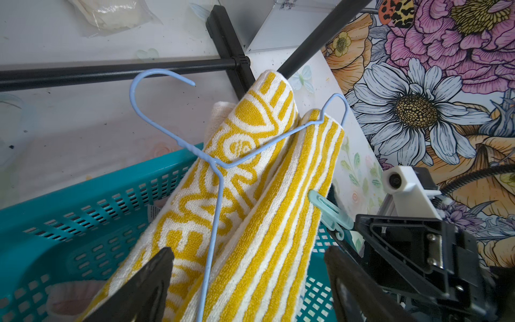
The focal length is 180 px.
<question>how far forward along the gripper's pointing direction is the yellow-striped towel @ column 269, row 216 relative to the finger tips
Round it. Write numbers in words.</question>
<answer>two inches</answer>
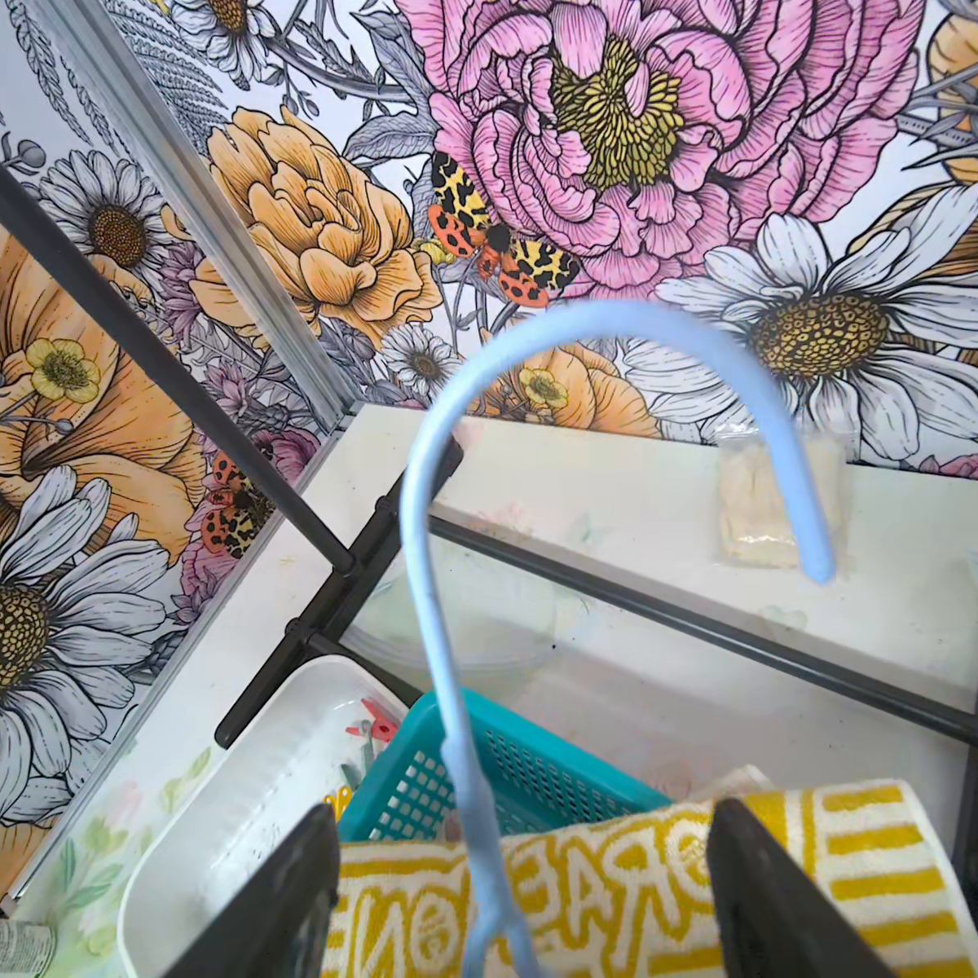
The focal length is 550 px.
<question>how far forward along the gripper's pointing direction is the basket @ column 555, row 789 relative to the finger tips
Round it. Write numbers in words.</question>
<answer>eight inches</answer>
